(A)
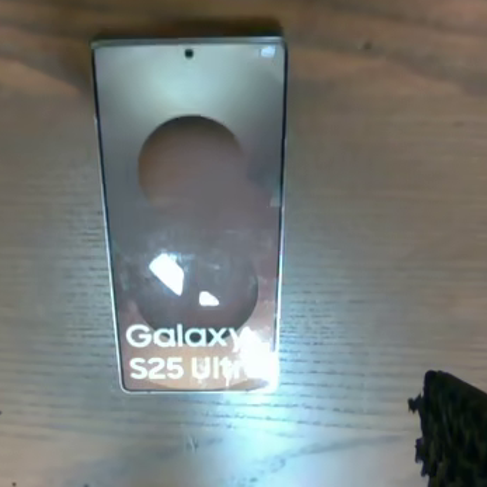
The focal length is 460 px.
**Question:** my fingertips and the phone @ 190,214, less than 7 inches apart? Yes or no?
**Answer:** Yes.

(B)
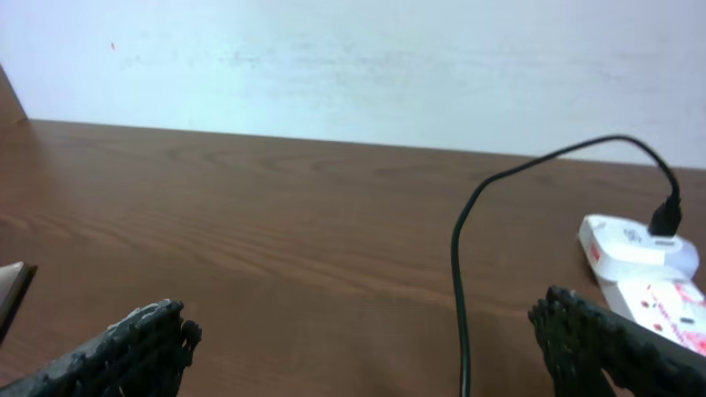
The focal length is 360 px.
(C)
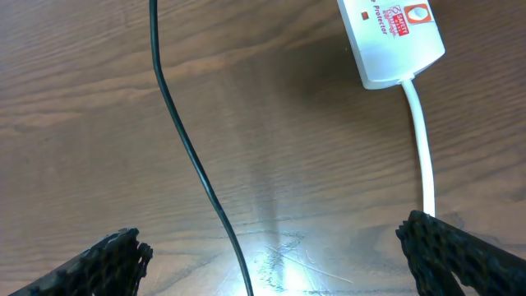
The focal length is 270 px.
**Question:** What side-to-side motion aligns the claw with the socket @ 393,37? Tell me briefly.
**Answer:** For the socket @ 393,37: 4.2 inches to the right.

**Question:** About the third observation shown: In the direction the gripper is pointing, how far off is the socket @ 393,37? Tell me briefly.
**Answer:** Close to 6.4 inches.

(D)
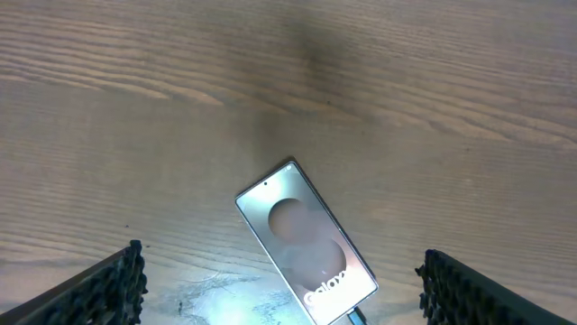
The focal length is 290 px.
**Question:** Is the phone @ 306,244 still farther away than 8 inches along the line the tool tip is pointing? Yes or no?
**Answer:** No.

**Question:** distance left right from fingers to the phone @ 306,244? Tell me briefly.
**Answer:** 0.6 inches to the right, approximately.

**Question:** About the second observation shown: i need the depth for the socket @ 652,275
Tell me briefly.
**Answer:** The depth is 11.3 inches.

